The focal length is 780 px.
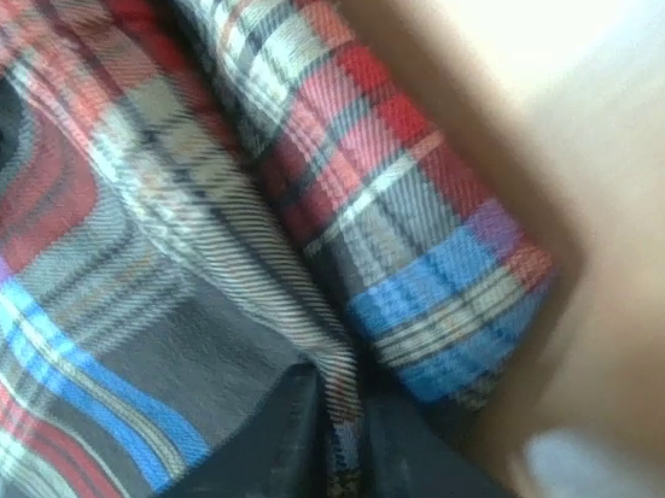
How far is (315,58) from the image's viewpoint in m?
0.121

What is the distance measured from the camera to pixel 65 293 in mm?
171

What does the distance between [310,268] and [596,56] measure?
0.181ft

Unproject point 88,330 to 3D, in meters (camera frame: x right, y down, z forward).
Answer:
(-0.053, 0.018, 0.169)

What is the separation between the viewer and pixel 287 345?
0.423 ft

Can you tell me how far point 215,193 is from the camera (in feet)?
0.422

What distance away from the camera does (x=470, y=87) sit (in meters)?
0.118

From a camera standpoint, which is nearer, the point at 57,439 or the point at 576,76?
the point at 576,76

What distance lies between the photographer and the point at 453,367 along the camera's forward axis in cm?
12.1

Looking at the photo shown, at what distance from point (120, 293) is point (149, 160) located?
0.130ft

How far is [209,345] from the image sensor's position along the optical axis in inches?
5.83

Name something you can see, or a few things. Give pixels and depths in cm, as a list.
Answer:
- cloth (353, 467): 12.5 cm

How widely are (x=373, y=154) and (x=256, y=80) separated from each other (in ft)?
0.080

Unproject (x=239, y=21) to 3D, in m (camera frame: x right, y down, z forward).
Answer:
(-0.015, -0.036, 0.126)

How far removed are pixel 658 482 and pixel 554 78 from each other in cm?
6.4

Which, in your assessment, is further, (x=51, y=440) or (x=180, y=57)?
(x=51, y=440)

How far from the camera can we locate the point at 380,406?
119 millimetres

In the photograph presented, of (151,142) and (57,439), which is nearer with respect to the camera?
(151,142)
